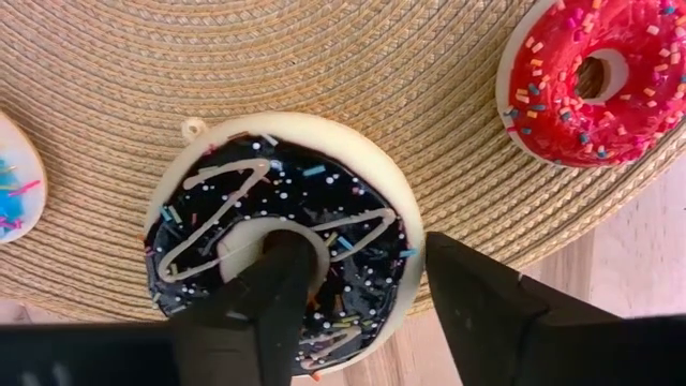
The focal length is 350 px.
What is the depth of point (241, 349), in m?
0.051
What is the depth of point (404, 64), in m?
0.104
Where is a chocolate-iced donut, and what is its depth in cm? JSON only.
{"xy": [263, 182], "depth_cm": 8.9}
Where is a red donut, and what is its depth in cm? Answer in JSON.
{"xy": [596, 132], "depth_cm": 9.1}
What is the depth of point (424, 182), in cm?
11.5
